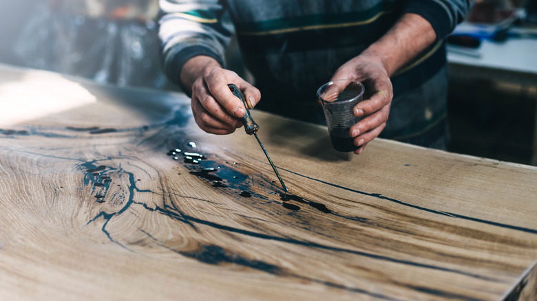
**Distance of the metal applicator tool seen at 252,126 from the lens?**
706 mm

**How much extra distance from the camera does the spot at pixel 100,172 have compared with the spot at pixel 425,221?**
139 mm

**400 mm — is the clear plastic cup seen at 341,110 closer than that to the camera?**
nope

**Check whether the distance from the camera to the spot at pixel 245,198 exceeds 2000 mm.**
nope

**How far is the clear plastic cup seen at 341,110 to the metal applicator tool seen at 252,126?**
116 mm

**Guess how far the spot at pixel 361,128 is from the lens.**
694 mm

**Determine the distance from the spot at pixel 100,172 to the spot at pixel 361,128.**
358 mm

